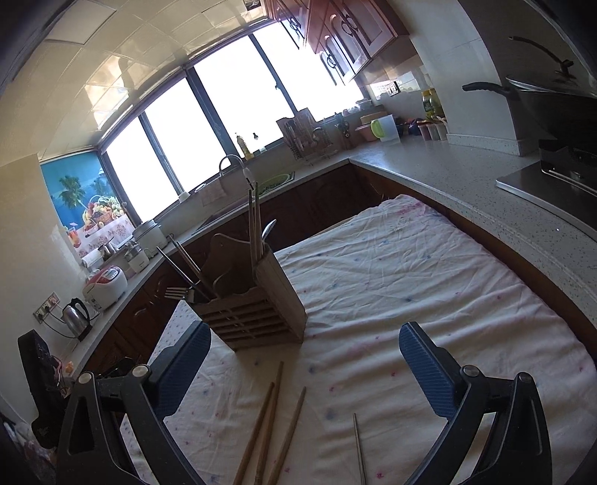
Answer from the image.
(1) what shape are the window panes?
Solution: Rectangular
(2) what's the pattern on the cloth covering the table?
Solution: Small scattered coloured spots on white
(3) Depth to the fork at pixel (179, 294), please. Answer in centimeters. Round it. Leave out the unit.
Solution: 33
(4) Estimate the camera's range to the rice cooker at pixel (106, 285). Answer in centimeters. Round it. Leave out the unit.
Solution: 98
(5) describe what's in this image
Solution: A tilted view of a kitchen with a cloth-covered table holding a utensil holder and loose chopsticks, counters and a bright window behind, and gripper jaws in the foreground.
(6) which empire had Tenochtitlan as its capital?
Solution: Tenochtitlan was the capital of the Aztec Empire.
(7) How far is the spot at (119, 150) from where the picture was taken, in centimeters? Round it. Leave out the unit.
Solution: 173
